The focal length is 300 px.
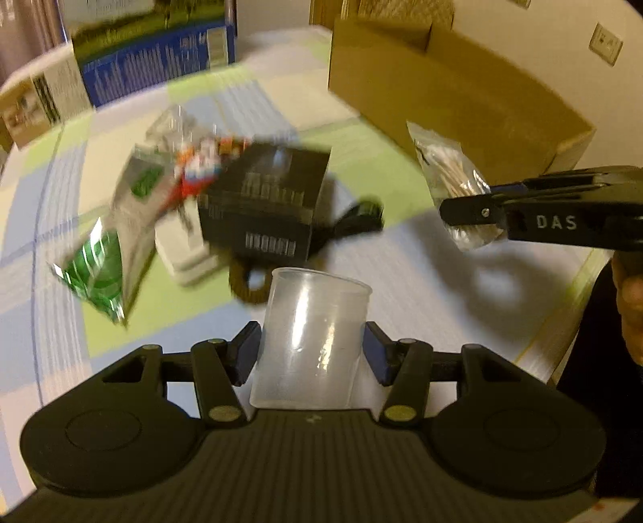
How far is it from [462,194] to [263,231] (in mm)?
133

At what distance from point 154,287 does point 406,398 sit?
0.745 ft

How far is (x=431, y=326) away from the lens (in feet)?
0.753

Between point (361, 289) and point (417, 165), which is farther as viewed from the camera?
point (417, 165)

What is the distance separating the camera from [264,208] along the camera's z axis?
0.182 m

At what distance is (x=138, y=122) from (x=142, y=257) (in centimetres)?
25.8

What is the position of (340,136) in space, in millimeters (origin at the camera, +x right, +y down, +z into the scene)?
(29, -146, 353)

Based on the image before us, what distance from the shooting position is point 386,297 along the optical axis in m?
0.241

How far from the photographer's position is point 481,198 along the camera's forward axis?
5.59 inches

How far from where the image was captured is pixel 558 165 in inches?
7.57

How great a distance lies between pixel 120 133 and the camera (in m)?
0.337

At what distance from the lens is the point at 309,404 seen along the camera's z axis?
4.70 inches

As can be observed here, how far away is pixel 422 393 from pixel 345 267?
18.7 centimetres

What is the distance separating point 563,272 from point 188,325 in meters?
0.403

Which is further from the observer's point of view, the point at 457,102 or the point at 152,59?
the point at 152,59

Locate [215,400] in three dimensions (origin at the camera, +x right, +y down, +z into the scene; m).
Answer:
(-0.025, 0.036, 0.064)

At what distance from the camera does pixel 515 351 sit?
0.219 m

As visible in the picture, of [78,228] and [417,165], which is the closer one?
[78,228]

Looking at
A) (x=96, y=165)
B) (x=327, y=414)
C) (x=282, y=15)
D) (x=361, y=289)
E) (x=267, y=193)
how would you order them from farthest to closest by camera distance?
(x=282, y=15) → (x=96, y=165) → (x=267, y=193) → (x=361, y=289) → (x=327, y=414)

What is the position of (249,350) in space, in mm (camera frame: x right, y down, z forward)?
(-29, 41, 120)

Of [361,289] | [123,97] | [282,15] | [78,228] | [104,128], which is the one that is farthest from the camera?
[282,15]

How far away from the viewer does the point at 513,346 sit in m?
0.222

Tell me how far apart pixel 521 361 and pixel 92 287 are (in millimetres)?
373
